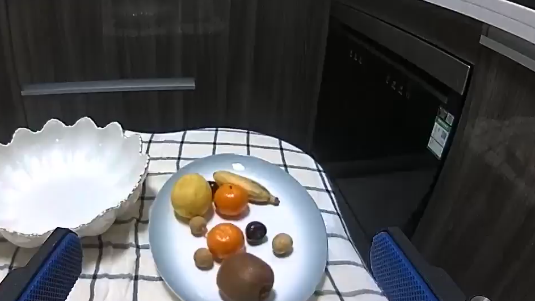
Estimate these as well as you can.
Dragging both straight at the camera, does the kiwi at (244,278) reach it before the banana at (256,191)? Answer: yes
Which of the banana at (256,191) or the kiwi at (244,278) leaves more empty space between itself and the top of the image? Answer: the kiwi
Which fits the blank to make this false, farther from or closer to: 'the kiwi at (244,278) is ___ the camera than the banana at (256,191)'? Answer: farther from
